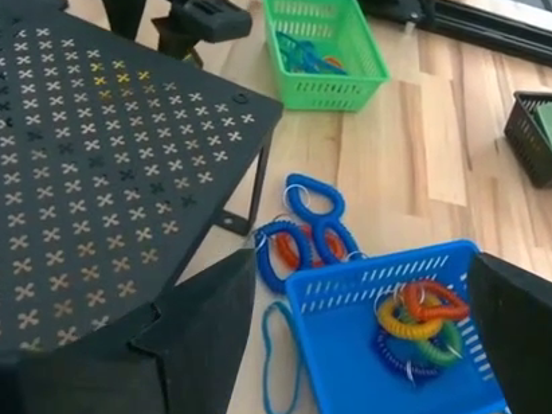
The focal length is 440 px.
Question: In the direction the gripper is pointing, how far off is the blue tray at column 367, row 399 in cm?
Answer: 13.4 cm.

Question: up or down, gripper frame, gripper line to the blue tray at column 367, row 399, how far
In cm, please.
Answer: 18.4 cm down.

